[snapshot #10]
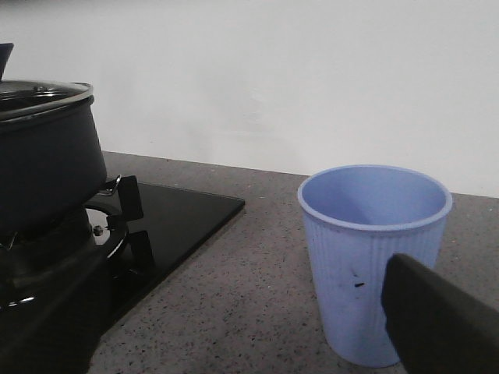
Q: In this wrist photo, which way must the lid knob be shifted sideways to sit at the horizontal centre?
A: right
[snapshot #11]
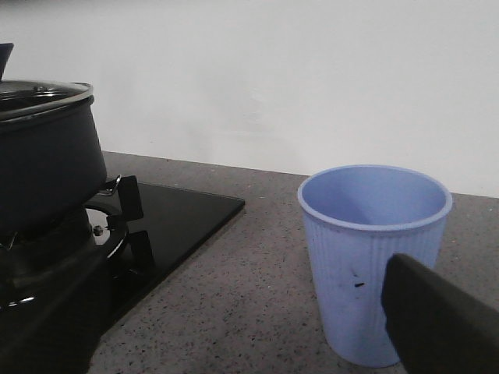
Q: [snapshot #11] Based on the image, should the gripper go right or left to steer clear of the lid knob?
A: right
